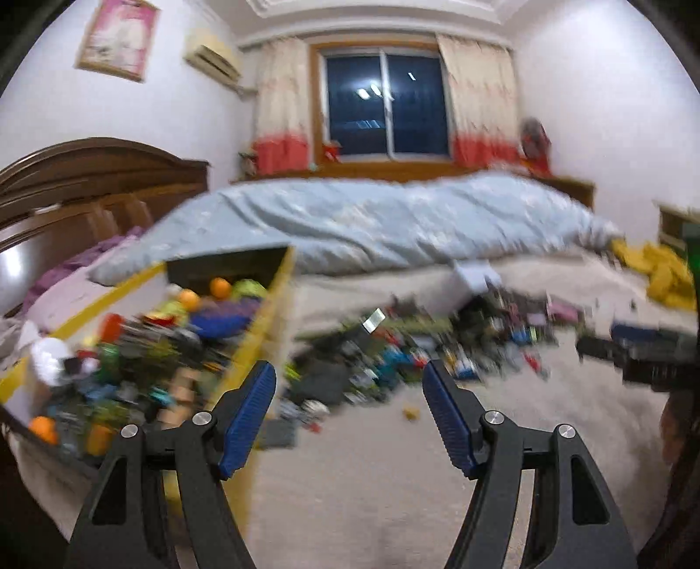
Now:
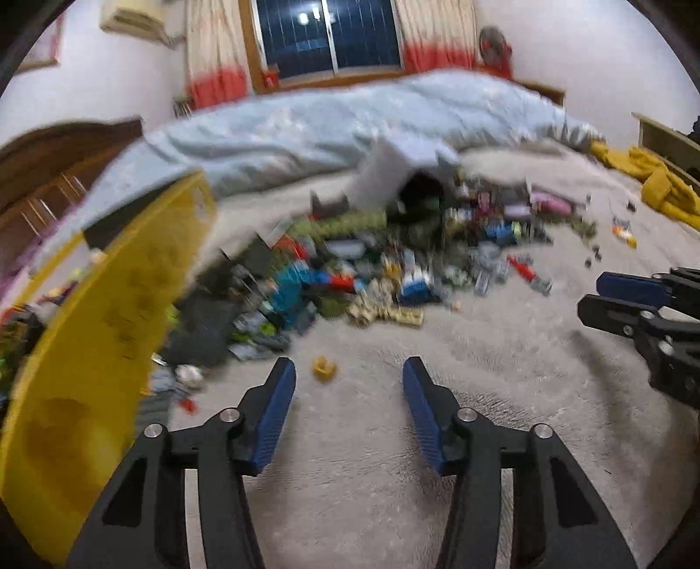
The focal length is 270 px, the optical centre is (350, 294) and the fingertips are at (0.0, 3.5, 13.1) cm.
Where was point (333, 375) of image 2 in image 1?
[415, 417]
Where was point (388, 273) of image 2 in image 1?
[449, 360]
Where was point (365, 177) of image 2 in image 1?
[439, 295]
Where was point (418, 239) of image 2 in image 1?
[467, 338]
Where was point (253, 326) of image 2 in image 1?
[364, 384]
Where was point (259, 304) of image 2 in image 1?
[363, 370]
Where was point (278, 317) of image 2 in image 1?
[379, 380]
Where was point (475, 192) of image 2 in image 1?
[508, 305]
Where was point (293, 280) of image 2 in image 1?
[392, 358]
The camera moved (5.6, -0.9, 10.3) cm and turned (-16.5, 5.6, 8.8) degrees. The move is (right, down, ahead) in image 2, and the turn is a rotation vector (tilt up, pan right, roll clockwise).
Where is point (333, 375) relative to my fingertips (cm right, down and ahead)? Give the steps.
Same point in image 1: (415, 417)
Lens distortion: too large to triangulate
Estimated depth ~ 13.9 cm
Right of the camera = (x - centre x) * depth / focal length = (333 - 350) * 13.9 / 270 = -0.9 cm
Down from the camera = (y - centre y) * depth / focal length = (375 - 294) * 13.9 / 270 = 4.2 cm
Offset = (right, down, depth) - fingertips = (-0.9, 4.2, 13.9) - (0.0, 3.5, 13.1) = (-0.9, 0.7, 0.8) cm
If I closed now, would that point be between the fingertips? maybe
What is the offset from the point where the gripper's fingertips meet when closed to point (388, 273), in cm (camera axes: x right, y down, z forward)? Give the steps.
Same point in image 1: (449, 360)
Lens distortion: too large to triangulate
Estimated depth ~ 18.0 cm
Right of the camera = (x - centre x) * depth / focal length = (388 - 350) * 18.0 / 270 = 2.5 cm
Down from the camera = (y - centre y) * depth / focal length = (273 - 294) * 18.0 / 270 = -1.4 cm
Offset = (right, down, depth) - fingertips = (2.5, -1.4, 18.0) - (0.0, 3.5, 13.1) = (2.5, -4.9, 4.9) cm
If I closed now, would that point be between the fingertips? no
